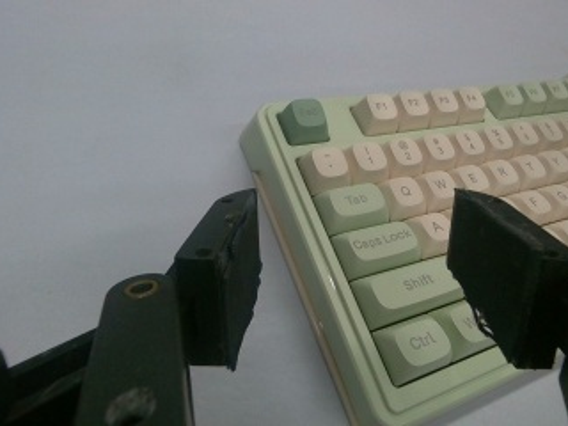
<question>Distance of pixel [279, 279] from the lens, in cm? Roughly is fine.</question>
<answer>16</answer>
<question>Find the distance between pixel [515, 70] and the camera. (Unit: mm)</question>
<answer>301</answer>
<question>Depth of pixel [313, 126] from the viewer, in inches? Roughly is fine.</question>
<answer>6</answer>
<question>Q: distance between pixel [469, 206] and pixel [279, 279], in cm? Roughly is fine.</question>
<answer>9</answer>
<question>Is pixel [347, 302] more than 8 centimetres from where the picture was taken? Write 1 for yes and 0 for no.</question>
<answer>1</answer>
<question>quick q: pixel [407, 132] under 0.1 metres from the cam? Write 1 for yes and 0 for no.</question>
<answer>0</answer>
